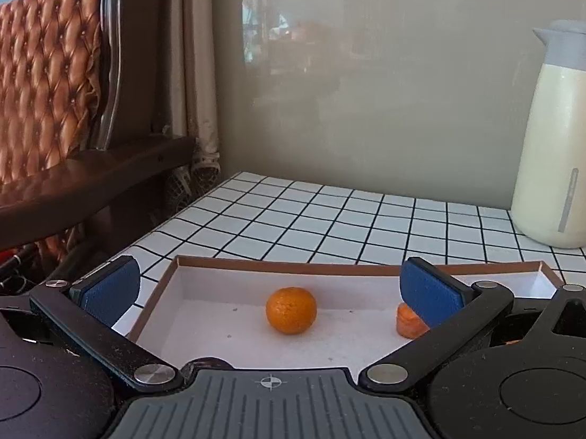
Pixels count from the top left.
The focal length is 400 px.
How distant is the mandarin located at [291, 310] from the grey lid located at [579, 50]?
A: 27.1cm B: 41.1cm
B
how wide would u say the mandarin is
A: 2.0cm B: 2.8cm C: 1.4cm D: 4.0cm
D
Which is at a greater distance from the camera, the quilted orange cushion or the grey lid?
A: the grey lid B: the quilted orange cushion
B
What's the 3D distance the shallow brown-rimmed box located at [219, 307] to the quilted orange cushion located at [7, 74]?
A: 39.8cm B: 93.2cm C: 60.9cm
C
